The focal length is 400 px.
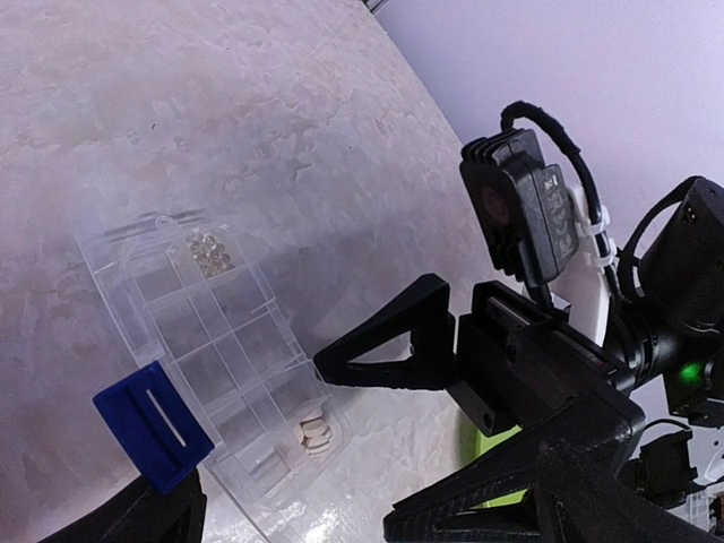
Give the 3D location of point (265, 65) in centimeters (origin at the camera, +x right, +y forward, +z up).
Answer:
(-7.9, 28.6, 16.7)

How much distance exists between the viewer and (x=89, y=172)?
0.16 metres

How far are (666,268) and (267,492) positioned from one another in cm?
21.5

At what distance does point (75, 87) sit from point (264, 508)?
24.1 centimetres

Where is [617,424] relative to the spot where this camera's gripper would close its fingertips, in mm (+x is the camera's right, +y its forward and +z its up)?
(79, 8, 3)

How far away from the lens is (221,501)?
0.15 metres

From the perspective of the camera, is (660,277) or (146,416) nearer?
(146,416)

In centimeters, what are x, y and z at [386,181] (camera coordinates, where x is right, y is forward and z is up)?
(2.0, 33.6, 7.7)

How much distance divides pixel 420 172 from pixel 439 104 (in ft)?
0.84

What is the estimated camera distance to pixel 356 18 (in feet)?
1.50

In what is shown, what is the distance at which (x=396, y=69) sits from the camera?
0.46m

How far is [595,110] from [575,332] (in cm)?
45.4

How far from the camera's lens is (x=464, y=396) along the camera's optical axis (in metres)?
0.20

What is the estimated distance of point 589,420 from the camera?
108 millimetres

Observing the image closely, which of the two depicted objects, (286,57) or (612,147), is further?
(612,147)

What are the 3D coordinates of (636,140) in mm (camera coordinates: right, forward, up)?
(371, 435, 178)

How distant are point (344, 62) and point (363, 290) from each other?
10.05 inches

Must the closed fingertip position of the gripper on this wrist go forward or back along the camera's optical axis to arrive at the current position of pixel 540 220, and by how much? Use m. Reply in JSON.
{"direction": "forward", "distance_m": 0.031}

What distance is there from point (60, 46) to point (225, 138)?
127 mm

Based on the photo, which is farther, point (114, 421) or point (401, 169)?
point (401, 169)

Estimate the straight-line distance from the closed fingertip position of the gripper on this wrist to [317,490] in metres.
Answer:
0.11

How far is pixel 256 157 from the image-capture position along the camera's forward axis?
242mm

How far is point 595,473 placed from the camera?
0.07 metres

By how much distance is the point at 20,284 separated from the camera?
0.401ft

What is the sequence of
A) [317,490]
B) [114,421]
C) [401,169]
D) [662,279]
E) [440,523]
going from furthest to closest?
1. [401,169]
2. [317,490]
3. [662,279]
4. [440,523]
5. [114,421]

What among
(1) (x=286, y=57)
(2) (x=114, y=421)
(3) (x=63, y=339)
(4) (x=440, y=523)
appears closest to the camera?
(2) (x=114, y=421)

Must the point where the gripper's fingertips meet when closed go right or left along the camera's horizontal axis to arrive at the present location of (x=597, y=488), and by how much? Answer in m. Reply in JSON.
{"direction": "right", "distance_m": 0.047}
